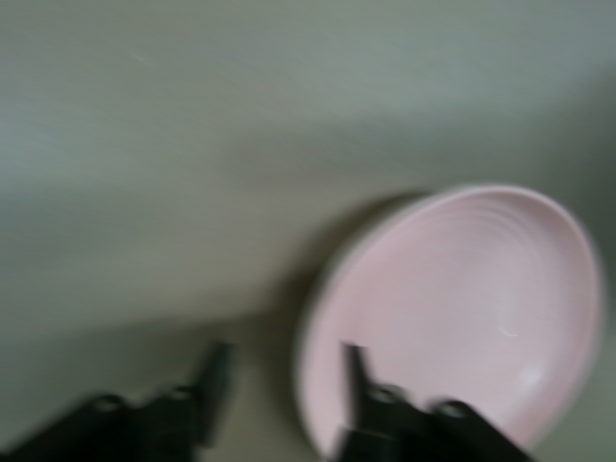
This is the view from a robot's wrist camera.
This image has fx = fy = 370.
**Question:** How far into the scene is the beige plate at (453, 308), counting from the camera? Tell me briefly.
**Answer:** It's 23.1 cm away.

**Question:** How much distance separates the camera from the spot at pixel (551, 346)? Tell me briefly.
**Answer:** Approximately 25.0 cm.

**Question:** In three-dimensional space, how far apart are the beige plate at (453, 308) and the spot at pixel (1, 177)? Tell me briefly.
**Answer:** Around 24.8 cm.

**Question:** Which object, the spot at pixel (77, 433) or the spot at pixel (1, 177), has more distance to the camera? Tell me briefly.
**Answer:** The spot at pixel (1, 177) is deeper.

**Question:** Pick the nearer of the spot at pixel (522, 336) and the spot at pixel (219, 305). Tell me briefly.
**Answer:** Looks like the spot at pixel (219, 305).

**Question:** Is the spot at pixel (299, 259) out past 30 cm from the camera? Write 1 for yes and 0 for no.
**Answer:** 0

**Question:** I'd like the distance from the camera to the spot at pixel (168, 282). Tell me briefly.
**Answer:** About 19.7 cm.

